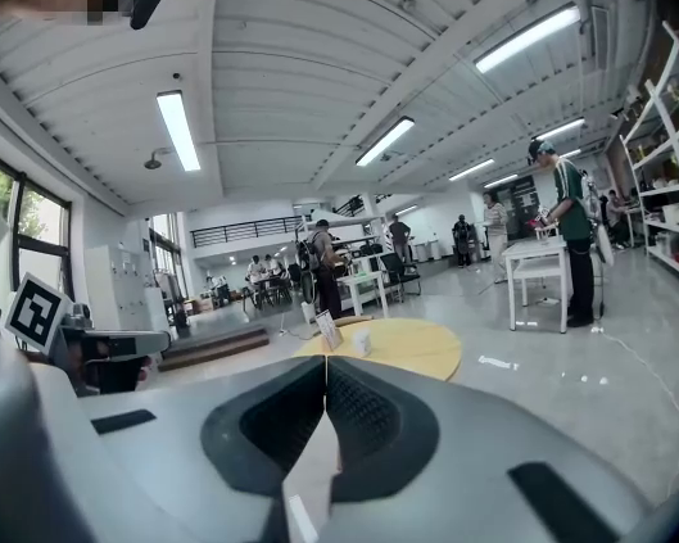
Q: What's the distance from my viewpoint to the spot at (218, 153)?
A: Roughly 86 in
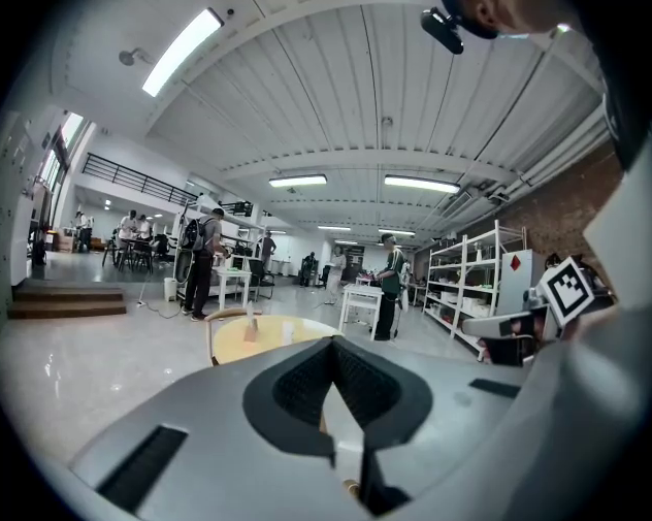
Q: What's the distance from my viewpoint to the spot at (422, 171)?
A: Roughly 91 in
